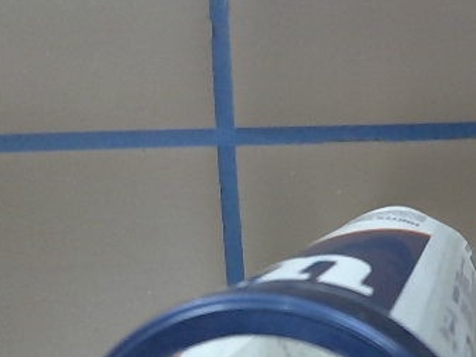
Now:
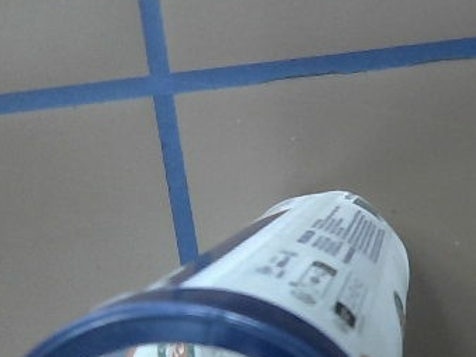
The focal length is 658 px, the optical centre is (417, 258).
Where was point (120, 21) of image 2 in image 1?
[194, 79]
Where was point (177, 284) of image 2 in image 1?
moved
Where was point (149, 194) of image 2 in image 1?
[204, 232]
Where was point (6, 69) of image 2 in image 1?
[82, 111]
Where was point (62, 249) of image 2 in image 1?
[116, 277]
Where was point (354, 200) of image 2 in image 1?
hidden
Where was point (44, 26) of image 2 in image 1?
[123, 76]
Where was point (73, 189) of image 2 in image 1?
[133, 222]
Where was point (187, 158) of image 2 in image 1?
[242, 202]
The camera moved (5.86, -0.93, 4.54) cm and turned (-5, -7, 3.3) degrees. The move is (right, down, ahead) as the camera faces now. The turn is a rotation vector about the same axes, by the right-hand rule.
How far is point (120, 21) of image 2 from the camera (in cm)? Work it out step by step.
In image 1: (194, 79)
Lens distortion: small
Corrected for the turn = (194, 79) rotated by (5, 7, -3.3) degrees = (264, 34)
Disparity in x = 264 - 120 = 144 px
Pixels from centre = 264 - 417 = -153 px
Depth = (focal length · move right - pixels from centre · move ahead) / disparity = (658 · 5.86 - (-153) · 4.54) / 144 = (3855.88 - (-694.62)) / 144 = 4550.5 / 144 = 31.6 cm
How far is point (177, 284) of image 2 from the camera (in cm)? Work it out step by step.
In image 1: it moved, so can't triangulate
Depth ≈ 14.0 cm
